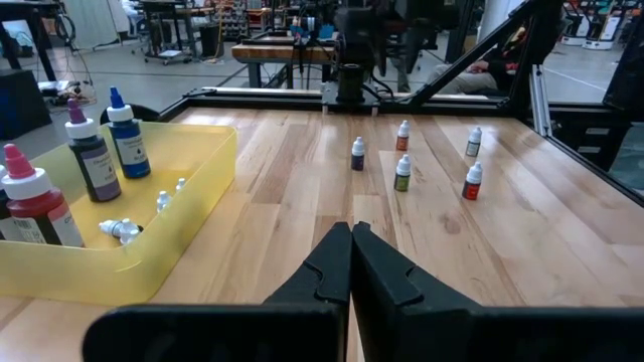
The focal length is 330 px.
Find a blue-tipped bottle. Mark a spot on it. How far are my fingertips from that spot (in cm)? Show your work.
Where the fingertips would meet: at (355, 241), depth ≈ 11.0 cm
Blue-tipped bottle: at (124, 125), depth ≈ 41.2 cm
Ahead = object depth − fingertip depth = 41.2 − 11.0 = 30.2 cm
Right of the fingertips ≈ -26.6 cm
Down from the fingertips ≈ -9.5 cm
Distance = √(ahead² + right² + down²) = √(30.2² + (-26.6)² + (-9.5)²) = 41.4 cm
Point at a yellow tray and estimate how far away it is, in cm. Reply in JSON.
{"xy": [106, 273], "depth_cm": 24.4}
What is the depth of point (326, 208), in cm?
39.2
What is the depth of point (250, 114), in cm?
73.0
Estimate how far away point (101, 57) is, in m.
4.692
